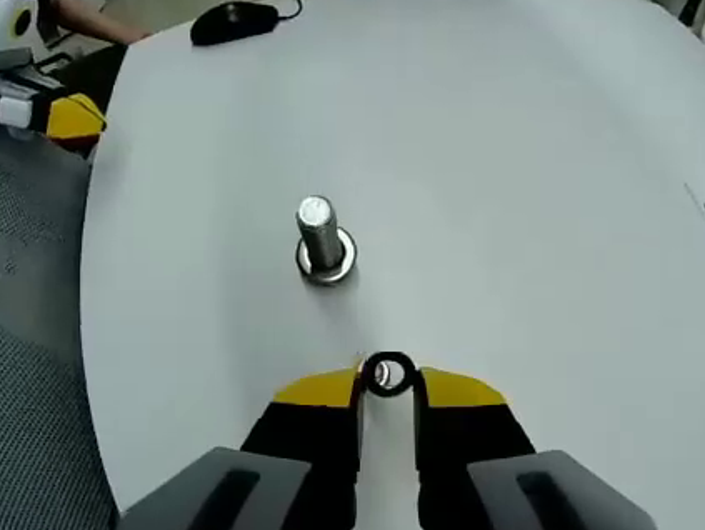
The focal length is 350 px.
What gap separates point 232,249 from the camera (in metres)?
0.231

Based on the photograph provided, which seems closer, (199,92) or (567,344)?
(567,344)

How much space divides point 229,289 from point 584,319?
0.238 metres

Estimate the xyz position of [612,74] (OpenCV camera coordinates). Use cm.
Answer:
(32.7, -22.8, 30.3)

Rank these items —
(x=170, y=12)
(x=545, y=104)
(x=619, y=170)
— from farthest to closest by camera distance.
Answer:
(x=170, y=12) > (x=545, y=104) > (x=619, y=170)

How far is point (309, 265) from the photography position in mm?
208

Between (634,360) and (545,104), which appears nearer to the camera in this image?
(634,360)

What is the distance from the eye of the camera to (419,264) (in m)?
0.222

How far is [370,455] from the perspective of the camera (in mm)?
180

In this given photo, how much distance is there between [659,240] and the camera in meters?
0.218

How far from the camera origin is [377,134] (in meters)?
0.264

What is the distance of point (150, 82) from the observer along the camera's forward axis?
1.024 feet

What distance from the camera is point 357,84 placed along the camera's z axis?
0.948ft

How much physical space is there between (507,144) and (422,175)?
84 millimetres

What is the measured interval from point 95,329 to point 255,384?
0.444ft

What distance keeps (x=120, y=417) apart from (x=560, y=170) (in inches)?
15.02

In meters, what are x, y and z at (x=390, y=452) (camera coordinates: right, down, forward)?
(0.020, 0.108, 0.180)
